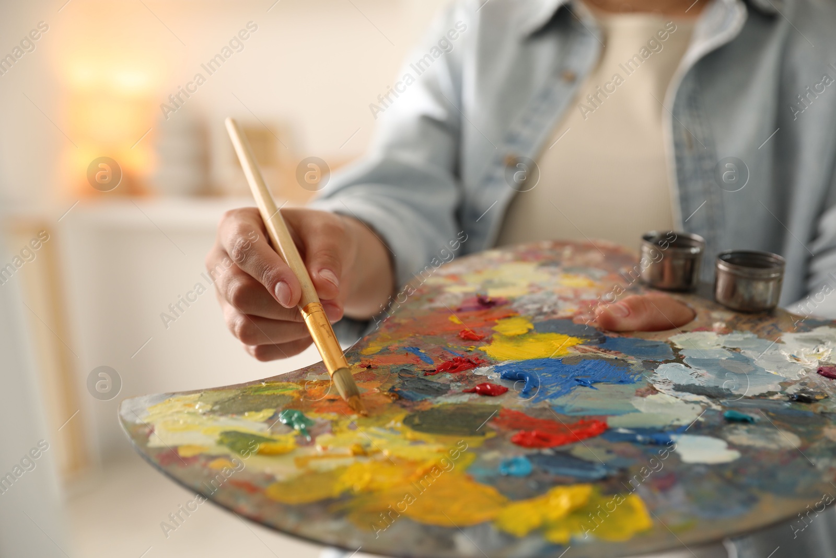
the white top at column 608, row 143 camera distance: 73 centimeters
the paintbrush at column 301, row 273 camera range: 48 centimeters
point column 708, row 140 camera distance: 71 centimeters
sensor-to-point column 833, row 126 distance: 69 centimeters
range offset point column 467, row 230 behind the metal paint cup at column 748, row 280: 26 centimeters
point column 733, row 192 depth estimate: 71 centimeters
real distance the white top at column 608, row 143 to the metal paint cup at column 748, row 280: 25 centimeters
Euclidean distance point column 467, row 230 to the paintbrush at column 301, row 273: 32 centimeters
